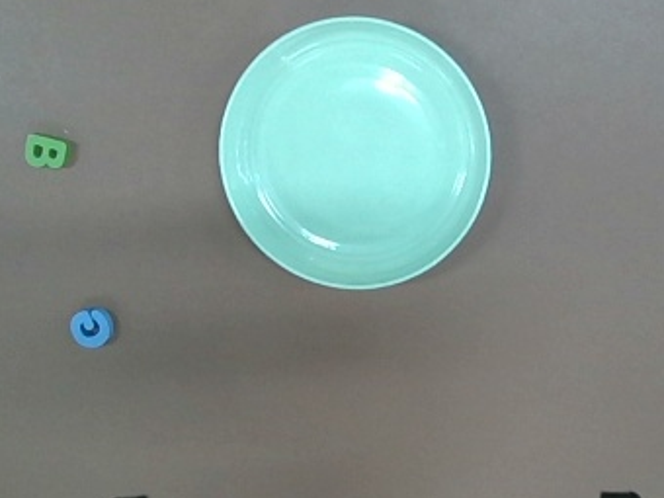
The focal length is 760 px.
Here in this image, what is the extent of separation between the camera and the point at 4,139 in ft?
2.02

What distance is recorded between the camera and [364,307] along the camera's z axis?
600 mm

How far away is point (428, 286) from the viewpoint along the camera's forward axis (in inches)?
23.18

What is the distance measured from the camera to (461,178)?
0.56 meters

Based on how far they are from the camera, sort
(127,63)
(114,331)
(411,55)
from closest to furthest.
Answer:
(411,55), (127,63), (114,331)

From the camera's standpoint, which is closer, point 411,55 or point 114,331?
point 411,55

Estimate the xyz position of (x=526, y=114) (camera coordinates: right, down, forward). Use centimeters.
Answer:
(14.6, -10.1, 55.2)

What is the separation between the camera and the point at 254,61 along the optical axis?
0.55 metres

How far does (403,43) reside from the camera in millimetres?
544

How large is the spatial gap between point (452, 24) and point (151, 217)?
0.28 metres

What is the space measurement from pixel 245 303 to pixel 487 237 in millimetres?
198

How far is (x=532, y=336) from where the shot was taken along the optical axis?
23.02 inches

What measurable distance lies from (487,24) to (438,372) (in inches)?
10.70

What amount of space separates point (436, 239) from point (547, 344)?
12.5 centimetres

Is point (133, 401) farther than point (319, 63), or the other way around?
point (133, 401)

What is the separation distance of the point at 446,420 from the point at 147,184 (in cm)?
30.1

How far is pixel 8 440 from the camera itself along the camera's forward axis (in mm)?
667

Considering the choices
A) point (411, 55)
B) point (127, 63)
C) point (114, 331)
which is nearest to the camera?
point (411, 55)

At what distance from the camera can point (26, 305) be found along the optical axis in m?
0.64

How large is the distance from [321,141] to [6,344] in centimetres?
30.9

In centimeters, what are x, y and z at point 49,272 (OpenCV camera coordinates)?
(-22.2, 1.8, 63.2)

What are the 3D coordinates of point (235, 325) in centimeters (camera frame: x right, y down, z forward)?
(-7.5, 6.0, 61.8)

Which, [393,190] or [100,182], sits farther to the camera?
[100,182]
